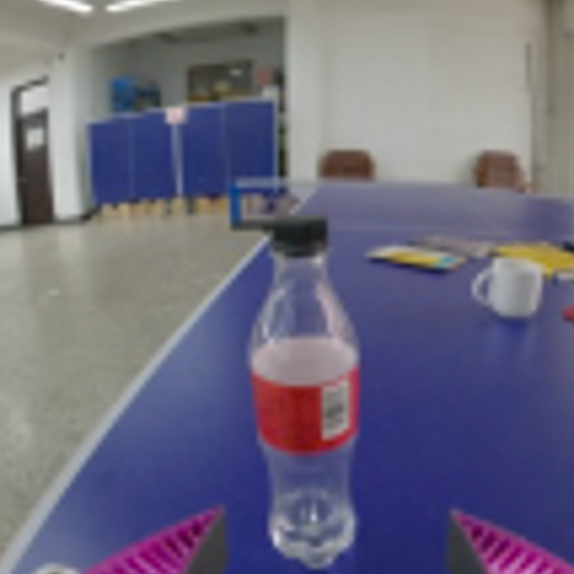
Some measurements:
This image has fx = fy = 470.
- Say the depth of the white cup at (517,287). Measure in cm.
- Approx. 70 centimetres
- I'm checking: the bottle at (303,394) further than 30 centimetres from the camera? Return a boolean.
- False
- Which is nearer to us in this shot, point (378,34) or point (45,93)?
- Point (378,34)
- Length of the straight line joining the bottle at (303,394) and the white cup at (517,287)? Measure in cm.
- Approx. 59 centimetres
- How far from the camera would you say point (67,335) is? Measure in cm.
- Approx. 276 centimetres
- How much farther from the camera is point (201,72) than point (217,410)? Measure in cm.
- Approx. 791 centimetres
